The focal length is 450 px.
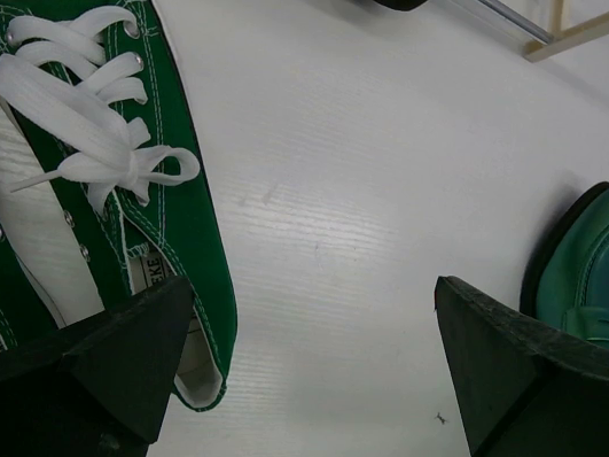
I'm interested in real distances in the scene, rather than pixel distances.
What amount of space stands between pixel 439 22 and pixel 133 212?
0.30 meters

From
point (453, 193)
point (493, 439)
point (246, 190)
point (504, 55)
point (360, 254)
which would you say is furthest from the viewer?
point (504, 55)

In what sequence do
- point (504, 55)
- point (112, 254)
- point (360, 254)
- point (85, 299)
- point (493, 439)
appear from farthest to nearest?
point (504, 55) → point (360, 254) → point (85, 299) → point (112, 254) → point (493, 439)

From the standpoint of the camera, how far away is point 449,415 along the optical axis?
36.5 centimetres

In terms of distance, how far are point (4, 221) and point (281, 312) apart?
0.540 feet

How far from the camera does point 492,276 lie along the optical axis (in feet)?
1.27

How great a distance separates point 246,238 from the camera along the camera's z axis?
29.2cm

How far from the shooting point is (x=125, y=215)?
0.653 feet

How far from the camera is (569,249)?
0.38m

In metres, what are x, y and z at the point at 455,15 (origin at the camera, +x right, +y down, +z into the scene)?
(0.128, -0.180, 0.373)

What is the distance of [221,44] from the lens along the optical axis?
0.29 m

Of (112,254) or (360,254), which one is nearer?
(112,254)

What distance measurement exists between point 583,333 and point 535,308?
5.0 centimetres

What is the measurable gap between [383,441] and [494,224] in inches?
8.11

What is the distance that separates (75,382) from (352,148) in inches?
10.57

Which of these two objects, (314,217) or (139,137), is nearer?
(139,137)

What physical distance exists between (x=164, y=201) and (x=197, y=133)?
0.233ft

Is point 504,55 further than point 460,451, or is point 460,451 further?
point 504,55

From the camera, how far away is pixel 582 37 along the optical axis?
1.191ft

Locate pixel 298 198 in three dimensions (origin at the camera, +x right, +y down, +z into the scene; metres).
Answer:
(-0.004, -0.021, 0.308)

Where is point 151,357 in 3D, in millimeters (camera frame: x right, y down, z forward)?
(-40, 34, 121)

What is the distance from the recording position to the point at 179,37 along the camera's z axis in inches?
10.86

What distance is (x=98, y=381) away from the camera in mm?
94
